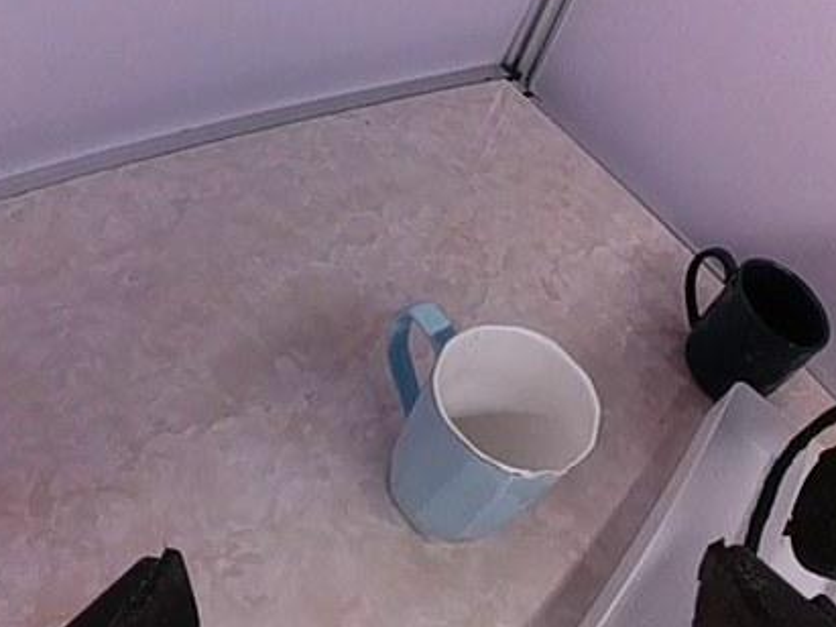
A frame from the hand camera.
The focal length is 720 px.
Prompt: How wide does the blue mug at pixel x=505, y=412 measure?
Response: 91mm

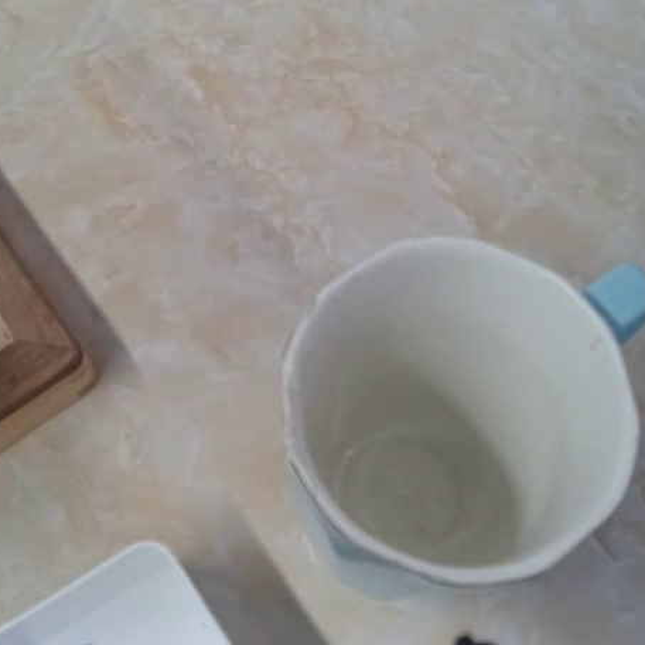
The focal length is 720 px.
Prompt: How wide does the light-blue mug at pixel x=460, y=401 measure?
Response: 81mm

